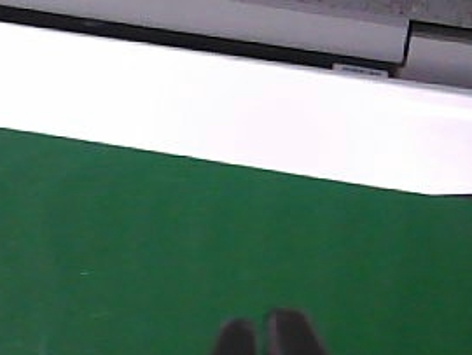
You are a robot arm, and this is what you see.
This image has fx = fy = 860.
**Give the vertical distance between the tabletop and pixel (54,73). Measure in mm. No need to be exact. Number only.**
0

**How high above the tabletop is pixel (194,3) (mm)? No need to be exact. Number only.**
33

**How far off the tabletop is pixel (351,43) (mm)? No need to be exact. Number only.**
19

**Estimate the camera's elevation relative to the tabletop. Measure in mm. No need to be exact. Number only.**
354

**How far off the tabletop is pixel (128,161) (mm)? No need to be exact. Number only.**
70

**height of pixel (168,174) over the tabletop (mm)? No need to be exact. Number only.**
70

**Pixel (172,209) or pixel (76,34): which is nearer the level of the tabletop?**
pixel (76,34)

